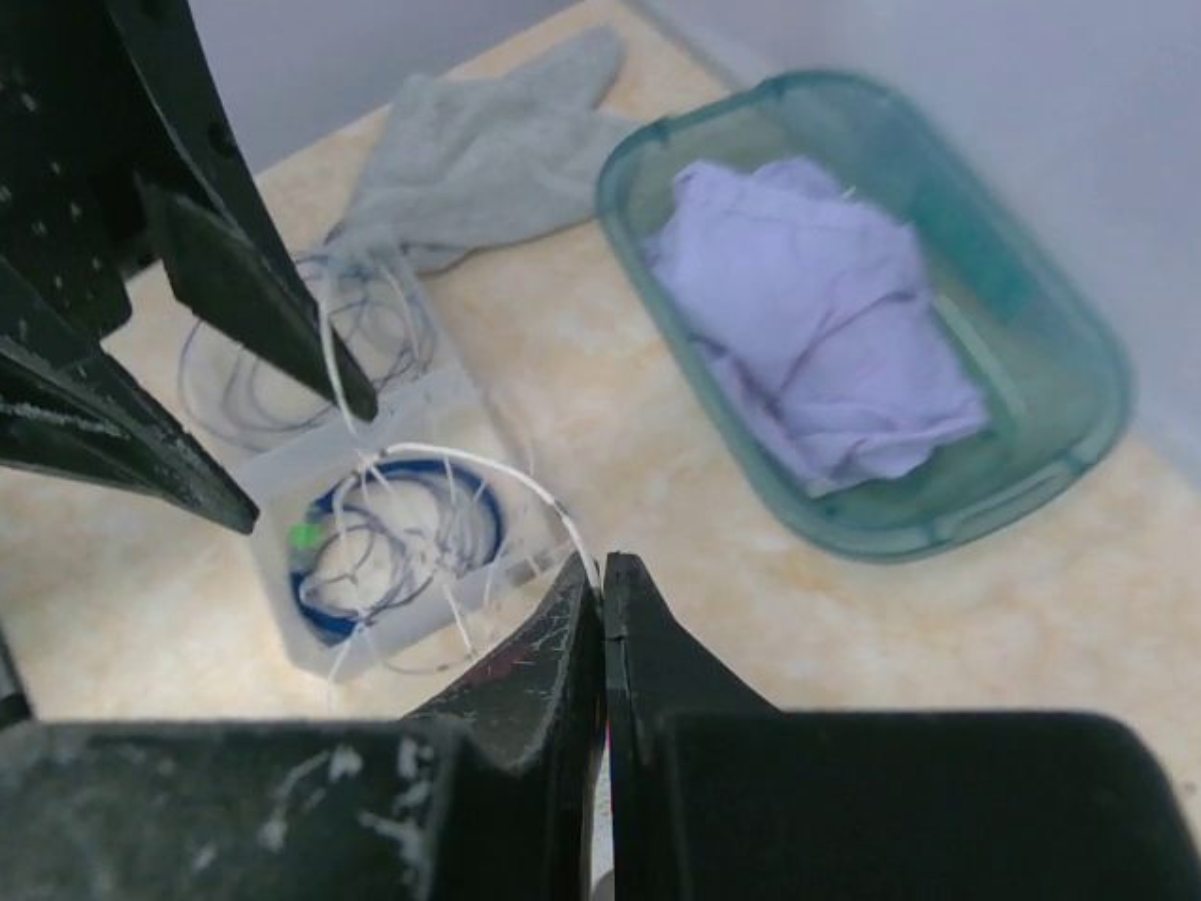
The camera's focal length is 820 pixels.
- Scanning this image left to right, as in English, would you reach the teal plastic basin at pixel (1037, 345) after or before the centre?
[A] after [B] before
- A
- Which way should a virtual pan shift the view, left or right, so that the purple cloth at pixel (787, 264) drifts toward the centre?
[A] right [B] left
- A
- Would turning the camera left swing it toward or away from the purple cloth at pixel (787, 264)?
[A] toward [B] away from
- B
